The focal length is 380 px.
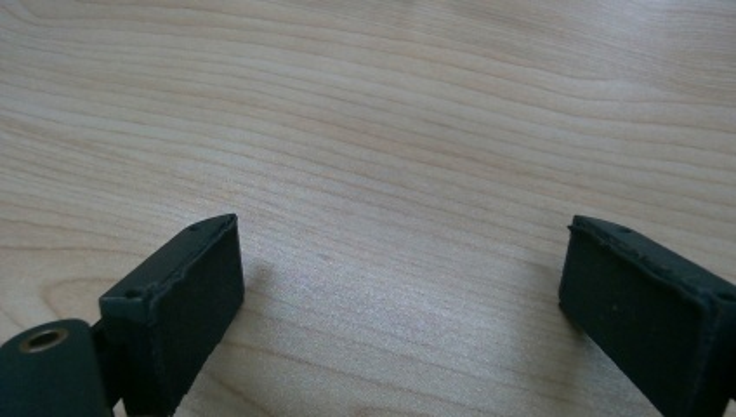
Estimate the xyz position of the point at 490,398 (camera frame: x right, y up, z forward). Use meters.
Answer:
(0.031, -0.047, 0.093)

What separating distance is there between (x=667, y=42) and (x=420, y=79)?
0.330ft

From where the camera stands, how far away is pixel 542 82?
13.9cm

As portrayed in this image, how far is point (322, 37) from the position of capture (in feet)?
0.494

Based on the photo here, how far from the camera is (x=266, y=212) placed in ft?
0.381

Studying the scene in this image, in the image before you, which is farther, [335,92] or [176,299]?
[335,92]

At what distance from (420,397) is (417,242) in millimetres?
41

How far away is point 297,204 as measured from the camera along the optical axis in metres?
0.117

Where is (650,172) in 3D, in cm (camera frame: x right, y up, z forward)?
(9.2, 1.1, 12.2)

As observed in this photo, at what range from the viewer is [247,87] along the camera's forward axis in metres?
0.139

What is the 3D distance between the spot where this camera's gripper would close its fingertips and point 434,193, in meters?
0.018

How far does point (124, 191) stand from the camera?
11.9cm

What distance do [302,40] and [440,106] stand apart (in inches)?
2.43

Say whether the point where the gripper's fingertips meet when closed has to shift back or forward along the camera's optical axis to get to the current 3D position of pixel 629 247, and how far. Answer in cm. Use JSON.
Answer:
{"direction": "back", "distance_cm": 4.4}

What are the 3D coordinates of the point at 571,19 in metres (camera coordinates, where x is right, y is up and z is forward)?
(0.085, 0.078, 0.155)

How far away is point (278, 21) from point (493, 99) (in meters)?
0.092

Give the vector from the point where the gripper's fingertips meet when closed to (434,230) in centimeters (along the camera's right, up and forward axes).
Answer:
(1.1, 0.0, 0.1)

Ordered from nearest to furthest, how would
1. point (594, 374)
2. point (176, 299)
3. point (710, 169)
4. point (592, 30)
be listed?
point (176, 299), point (594, 374), point (710, 169), point (592, 30)

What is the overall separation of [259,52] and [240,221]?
72 mm

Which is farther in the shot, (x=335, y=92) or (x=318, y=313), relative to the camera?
(x=335, y=92)

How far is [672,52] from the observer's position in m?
0.145

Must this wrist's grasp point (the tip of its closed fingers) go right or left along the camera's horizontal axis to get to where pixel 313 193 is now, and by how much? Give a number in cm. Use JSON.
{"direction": "left", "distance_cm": 2.6}

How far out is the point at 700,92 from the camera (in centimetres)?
13.6

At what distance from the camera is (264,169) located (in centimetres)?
12.3

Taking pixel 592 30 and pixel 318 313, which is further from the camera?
pixel 592 30

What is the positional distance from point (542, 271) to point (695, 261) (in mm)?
46

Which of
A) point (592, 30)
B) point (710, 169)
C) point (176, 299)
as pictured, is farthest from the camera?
point (592, 30)
